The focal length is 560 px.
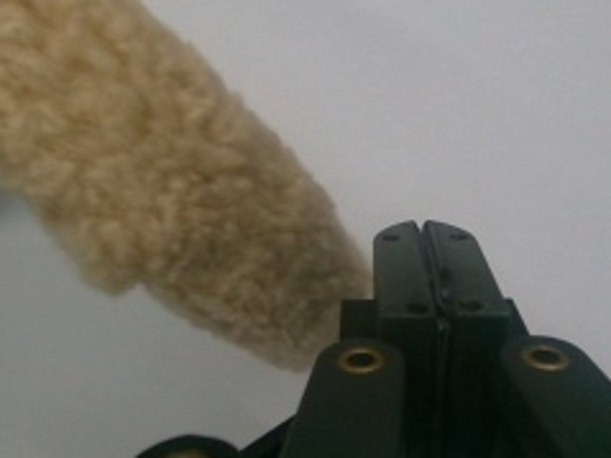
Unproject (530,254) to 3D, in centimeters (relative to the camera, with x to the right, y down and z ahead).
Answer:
(8.0, 0.9, 18.9)

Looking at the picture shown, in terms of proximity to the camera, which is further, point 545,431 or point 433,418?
point 433,418

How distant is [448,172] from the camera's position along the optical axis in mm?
209

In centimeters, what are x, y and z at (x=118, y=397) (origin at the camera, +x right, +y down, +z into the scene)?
(-5.3, 4.9, 16.7)

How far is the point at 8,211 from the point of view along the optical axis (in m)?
0.201

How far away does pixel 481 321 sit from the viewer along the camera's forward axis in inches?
3.09

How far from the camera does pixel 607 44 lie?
0.248 m

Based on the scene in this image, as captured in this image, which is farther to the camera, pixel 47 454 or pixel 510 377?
pixel 47 454

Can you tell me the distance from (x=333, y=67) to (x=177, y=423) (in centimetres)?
15.3

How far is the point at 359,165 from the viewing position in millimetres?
211

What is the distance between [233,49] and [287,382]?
0.479 feet

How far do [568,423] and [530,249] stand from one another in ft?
0.470

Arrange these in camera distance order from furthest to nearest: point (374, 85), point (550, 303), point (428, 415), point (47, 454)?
point (374, 85), point (550, 303), point (47, 454), point (428, 415)

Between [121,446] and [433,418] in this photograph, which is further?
[121,446]

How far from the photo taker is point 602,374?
0.066 meters

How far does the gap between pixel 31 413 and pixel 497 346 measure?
14.0cm

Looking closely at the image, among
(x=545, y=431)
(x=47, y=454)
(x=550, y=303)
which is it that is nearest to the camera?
(x=545, y=431)

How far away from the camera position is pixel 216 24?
0.252m

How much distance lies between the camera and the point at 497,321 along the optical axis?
7.9 cm

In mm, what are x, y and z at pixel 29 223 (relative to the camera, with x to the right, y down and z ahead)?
(-92, -2, 198)

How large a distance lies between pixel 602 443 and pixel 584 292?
14.3cm

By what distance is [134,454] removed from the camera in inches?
6.24

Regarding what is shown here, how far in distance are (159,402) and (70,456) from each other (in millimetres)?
26
